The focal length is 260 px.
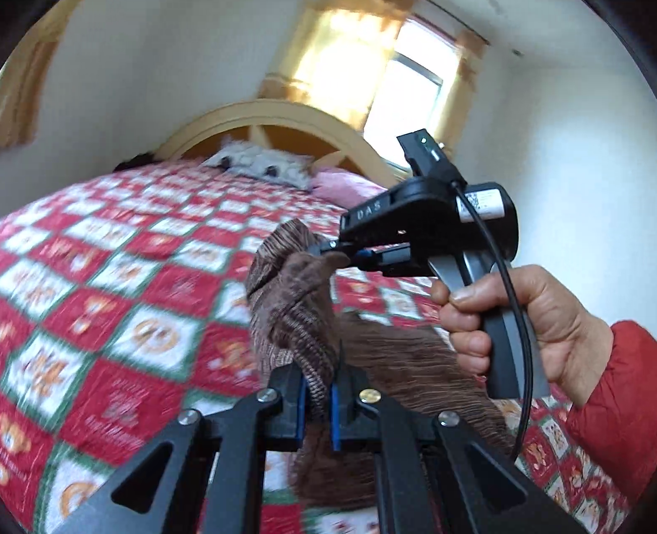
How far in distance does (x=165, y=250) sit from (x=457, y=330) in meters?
0.404

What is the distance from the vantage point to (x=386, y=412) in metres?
0.068

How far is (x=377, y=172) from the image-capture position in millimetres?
1719

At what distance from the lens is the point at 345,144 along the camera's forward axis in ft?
5.279

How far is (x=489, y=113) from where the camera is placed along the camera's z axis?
5.504 feet

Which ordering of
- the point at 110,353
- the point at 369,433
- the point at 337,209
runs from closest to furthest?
the point at 369,433 < the point at 110,353 < the point at 337,209

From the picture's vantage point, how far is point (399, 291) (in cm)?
55.9

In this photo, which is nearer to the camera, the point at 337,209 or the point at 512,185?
the point at 337,209

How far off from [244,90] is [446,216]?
1.825 meters

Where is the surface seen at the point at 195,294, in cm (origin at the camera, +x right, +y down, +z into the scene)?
(-16.9, 3.3, 29.5)

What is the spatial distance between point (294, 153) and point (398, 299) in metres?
1.399

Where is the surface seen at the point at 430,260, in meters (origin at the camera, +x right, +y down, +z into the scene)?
(0.069, -0.005, 0.163)

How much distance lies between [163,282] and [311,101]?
1.667 metres

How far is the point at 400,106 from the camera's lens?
1.646 m

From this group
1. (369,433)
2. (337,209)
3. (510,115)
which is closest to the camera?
(369,433)

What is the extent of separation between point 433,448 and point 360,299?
39.3 centimetres

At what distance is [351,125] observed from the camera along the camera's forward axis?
1615 mm

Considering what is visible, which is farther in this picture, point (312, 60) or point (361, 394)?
point (312, 60)

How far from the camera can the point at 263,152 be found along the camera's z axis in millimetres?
1361

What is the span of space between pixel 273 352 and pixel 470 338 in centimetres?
10.6

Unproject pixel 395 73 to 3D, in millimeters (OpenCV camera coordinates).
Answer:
(532, -1501, 1525)

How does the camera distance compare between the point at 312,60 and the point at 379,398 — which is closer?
the point at 379,398

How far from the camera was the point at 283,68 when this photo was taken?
1325 mm
